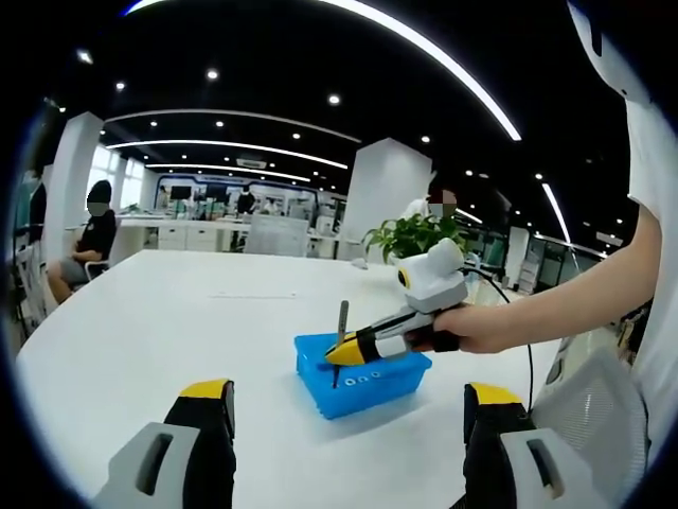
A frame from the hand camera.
**Question:** Do you think the point at (x=195, y=310) or the point at (x=296, y=202) is closer to the camera?
**Answer:** point at (x=195, y=310)

**Question:** Which one's nearer, the point at (x=196, y=125) or the point at (x=250, y=200)?
**Answer:** point at (x=196, y=125)

**Question:** What's the straight distance from the point at (x=524, y=280) over to the point at (x=195, y=310) in metres? Leave out the unit.
**Answer:** 5.79

**Question:** What depth does the camera see the point at (x=528, y=264) at in metres? Leave out the unit.
**Answer:** 4.06

**Question:** What distance separates the point at (x=334, y=207) from the camera in metres? Leave out the unit.
**Answer:** 4.81

**Question:** From the point at (x=528, y=264), how far is the point at (x=334, y=207) in metres? Leave out the unit.
**Answer:** 4.76

**Question:** The point at (x=524, y=280) — depth in metres? Leave out the unit.
**Answer:** 4.13

**Question:** Distance between the point at (x=250, y=200) and the point at (x=196, y=125) please
(in metres) Leave out the unit.
**Answer:** 2.21

